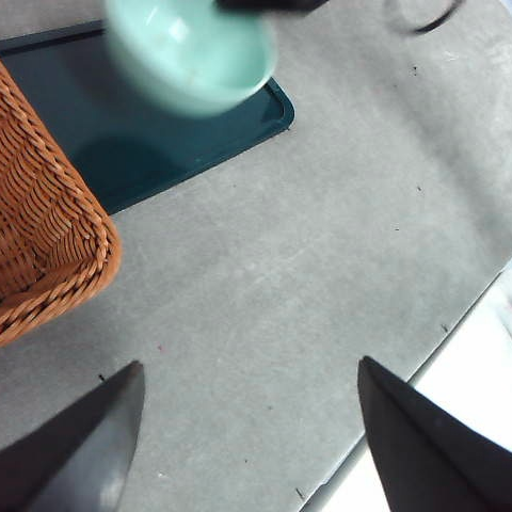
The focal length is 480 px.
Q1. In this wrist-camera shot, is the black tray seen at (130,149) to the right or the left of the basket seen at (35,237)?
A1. right

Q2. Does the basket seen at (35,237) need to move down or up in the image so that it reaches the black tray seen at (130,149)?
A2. up

